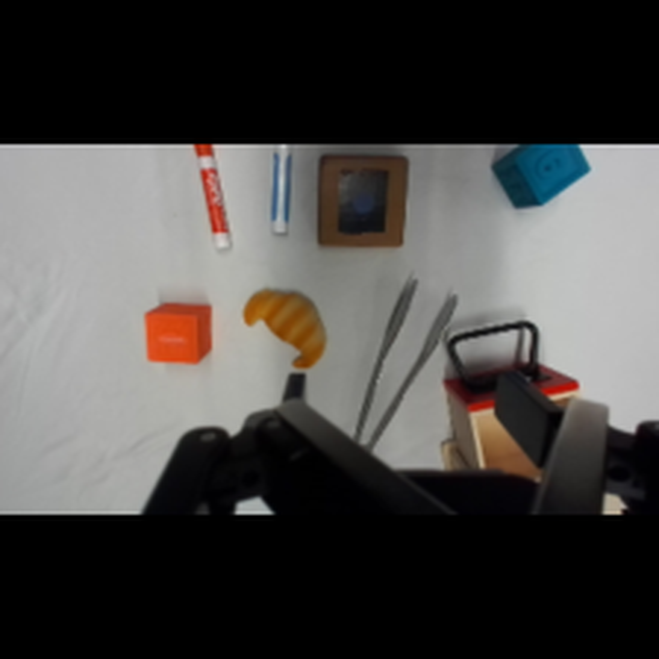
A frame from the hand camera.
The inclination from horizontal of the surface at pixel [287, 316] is 12°.
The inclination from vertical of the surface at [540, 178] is 88°.
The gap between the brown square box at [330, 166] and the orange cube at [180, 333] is 15 cm.
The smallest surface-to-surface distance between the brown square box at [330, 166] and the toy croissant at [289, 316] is 7 cm.
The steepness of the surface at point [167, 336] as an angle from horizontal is 2°.
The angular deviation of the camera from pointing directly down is 15°.
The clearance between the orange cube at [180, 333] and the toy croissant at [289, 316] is 4 cm.
